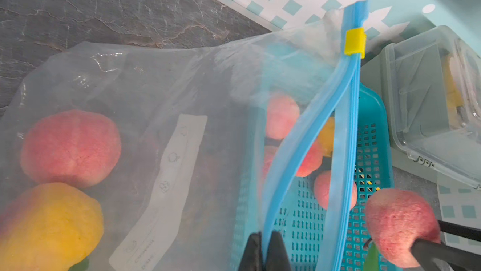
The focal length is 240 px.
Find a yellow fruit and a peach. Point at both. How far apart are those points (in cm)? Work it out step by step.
Yellow fruit: at (46, 231), depth ~ 21.5 cm
Peach: at (70, 152), depth ~ 24.9 cm
Difference in the image plane ~ 6.0 cm
Depth difference = 24.9 - 21.5 = 3.4 cm
Straight-line distance = sqrt(difference in the image plane**2 + depth difference**2) = sqrt(6.0**2 + 3.4**2) = 6.9 cm
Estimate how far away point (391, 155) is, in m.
0.475
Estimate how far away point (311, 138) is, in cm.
9.9
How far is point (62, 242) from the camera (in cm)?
22.0
